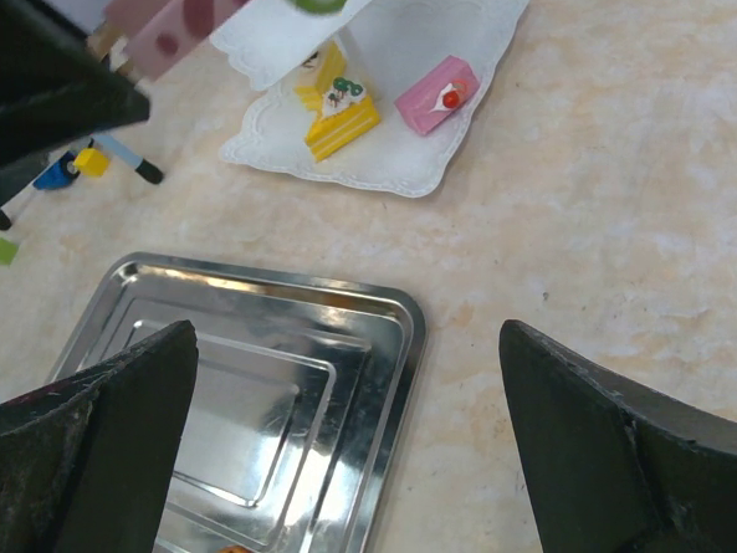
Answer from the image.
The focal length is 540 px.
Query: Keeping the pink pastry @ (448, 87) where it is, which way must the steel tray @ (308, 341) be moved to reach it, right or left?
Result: right
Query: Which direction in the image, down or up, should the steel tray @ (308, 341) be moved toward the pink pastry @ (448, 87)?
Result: up
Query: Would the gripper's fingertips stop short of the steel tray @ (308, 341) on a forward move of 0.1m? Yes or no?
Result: yes
